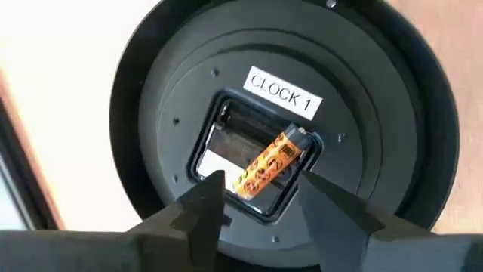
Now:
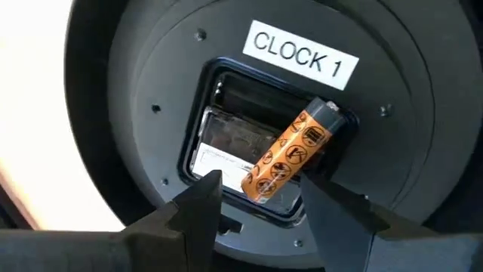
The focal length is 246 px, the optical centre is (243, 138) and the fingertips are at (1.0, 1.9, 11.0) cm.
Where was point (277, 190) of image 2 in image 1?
[259, 191]
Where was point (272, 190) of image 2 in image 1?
[255, 189]
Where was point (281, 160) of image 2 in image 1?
[264, 167]
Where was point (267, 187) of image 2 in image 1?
[252, 186]
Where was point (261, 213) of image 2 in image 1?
[247, 211]
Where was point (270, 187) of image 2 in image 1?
[254, 187]
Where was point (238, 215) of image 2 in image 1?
[229, 211]
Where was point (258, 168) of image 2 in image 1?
[246, 172]
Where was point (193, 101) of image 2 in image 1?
[204, 118]
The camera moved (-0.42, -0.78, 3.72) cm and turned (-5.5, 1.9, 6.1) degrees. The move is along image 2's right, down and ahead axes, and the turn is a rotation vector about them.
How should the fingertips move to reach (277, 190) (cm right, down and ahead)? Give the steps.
In image 1: (259, 191)
Lens distortion: small
With the camera's turn undone = (259, 191) rotated by (5.5, -1.9, -6.1) degrees = (255, 165)
Disparity in y = 165 - 190 = -25 px
Pixels from centre = 165 - 138 = 27 px
Depth = (focal length * move down - pixels from centre * move ahead) / disparity = (246 * (-0.78) - 27 * 3.72) / (-25) = (-191.88 - 100.44) / (-25) = -292.32 / (-25) = 11.7 cm
Right of the camera = (x - centre x) * depth / focal length = (277 - 243) * 11.7 / 246 = 1.6 cm
Down from the camera = (y - centre y) * depth / focal length = (190 - 138) * 11.7 / 246 = 2.5 cm
From the fingertips = (right, down, depth) - fingertips = (1.6, 2.5, 11.7) - (1.0, 1.9, 11.0) = (0.6, 0.6, 0.7) cm
Is that point where the fingertips would close? yes
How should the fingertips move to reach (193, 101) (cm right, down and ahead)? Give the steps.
In image 1: (204, 118)
Lens distortion: small
With the camera's turn undone = (204, 118) rotated by (5.5, -1.9, -6.1) degrees = (192, 99)
Disparity in y = 99 - 101 = -2 px, too small to triangulate
Depth ≈ 10.5 cm
Right of the camera = (x - centre x) * depth / focal length = (193 - 243) * 10.5 / 246 = -2.1 cm
Down from the camera = (y - centre y) * depth / focal length = (101 - 138) * 10.5 / 246 = -1.6 cm
From the fingertips = (right, down, depth) - fingertips = (-2.1, -1.6, 10.5) - (1.0, 1.9, 11.0) = (-3.1, -3.5, -0.5) cm
Is that point where the fingertips would close? no
